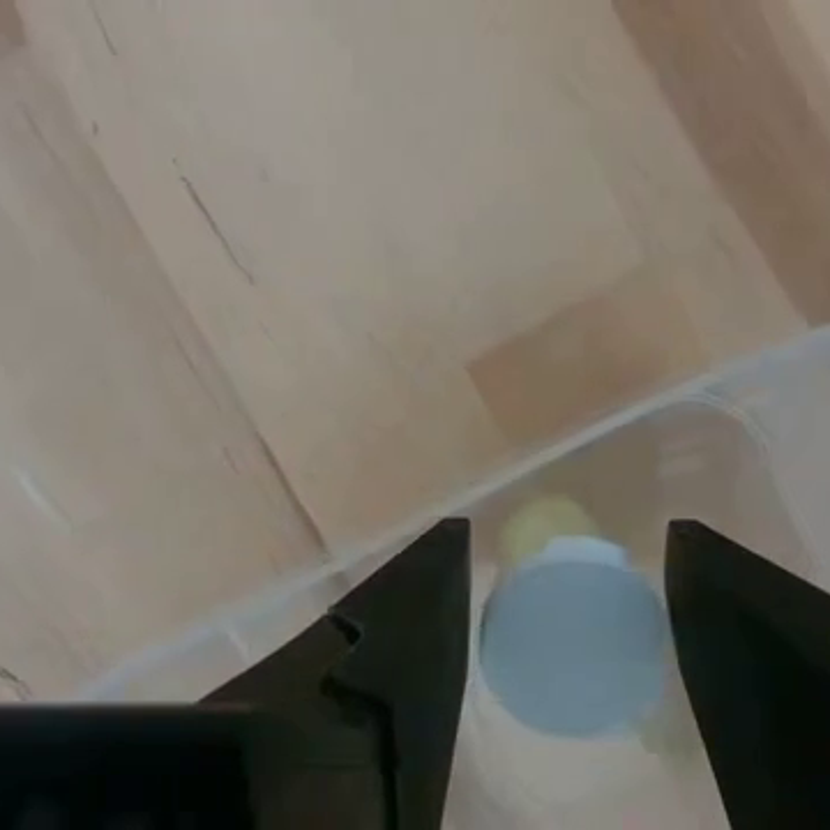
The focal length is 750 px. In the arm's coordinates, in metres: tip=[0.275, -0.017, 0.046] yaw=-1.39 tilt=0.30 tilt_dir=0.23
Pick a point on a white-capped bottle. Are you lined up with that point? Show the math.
White-capped bottle: at (568, 651)
Where the gripper would land: (584, 546)
Error right in the picture ≈ -0.003 m
Error up in the picture ≈ -0.011 m
Picture right, in the arm's axes = (cos(yaw), sin(yaw)) = (cos(-1.39), sin(-1.39)) = (0.180, -0.984)
Picture up, in the arm's axes = (-sin(yaw), cos(yaw)) = (0.984, 0.180)
Move = error right × picture right + error up × picture up = -0.003 × (0.180, -0.984) + (-0.011) × (0.984, 0.180) = (-0.011, 0.001) m
New position = tip + move = (0.275, -0.017) + (-0.011, 0.001) = (0.264, -0.016) m
Length of the move = √((-0.011)² + 0.001²) = 0.011 m
Lined up (within 0.02 m)? 0.011 < 0.02, so yes
